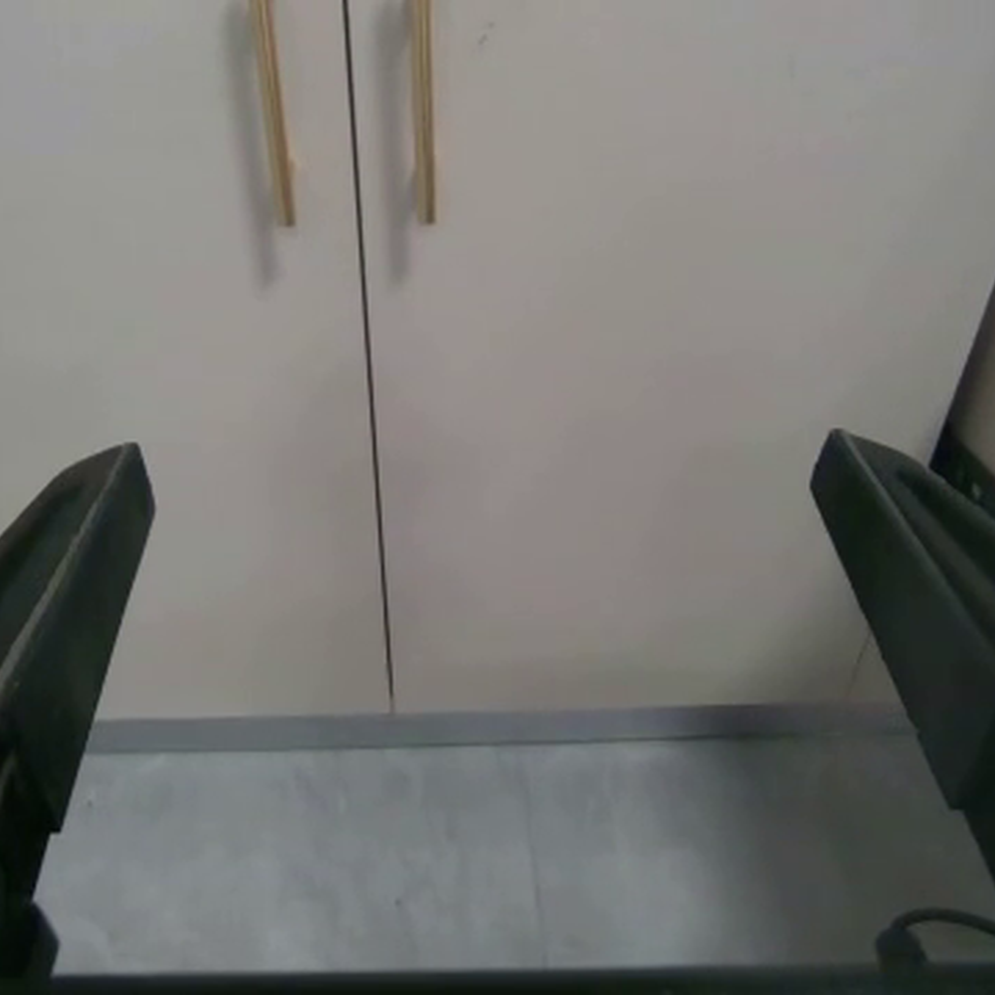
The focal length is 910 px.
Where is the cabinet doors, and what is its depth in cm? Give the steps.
Pixel: (648, 330)
Edges: (374, 355), (965, 355)
Size in the image = 965 - 374 = 591 px
Actual size ≈ 39.1 cm
Distance = focal length · actual size / size in the image = 910 · 39.1 / 591 = 60.2 cm
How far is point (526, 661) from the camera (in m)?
0.767
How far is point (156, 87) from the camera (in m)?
0.495
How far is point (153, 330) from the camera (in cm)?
58.1
